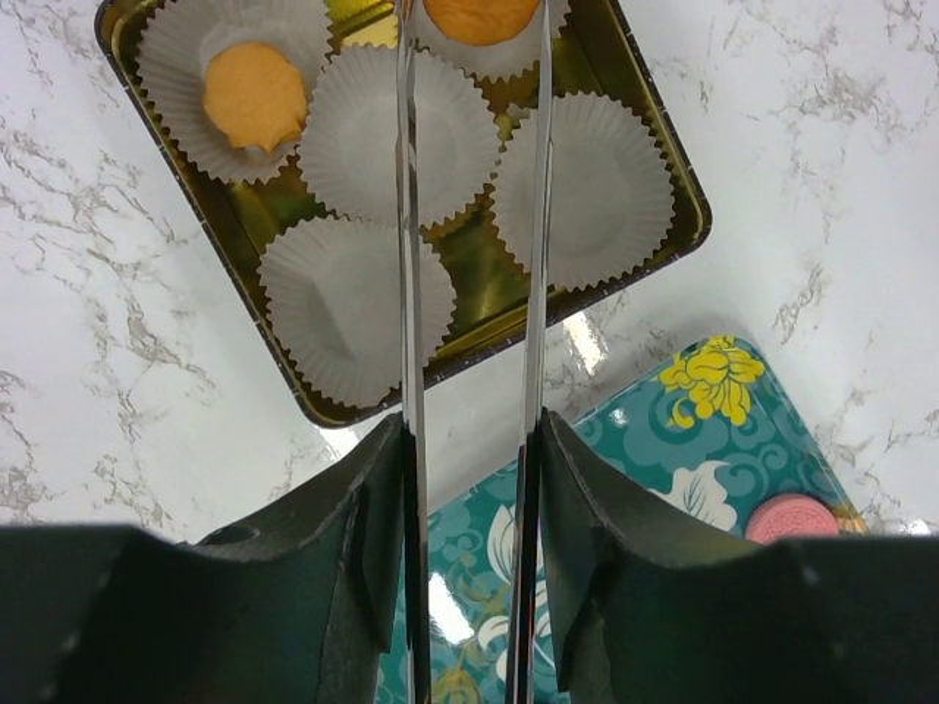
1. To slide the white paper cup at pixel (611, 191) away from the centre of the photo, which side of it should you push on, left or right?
left
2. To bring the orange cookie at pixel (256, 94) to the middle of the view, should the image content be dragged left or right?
right
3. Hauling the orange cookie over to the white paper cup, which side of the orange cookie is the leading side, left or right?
right
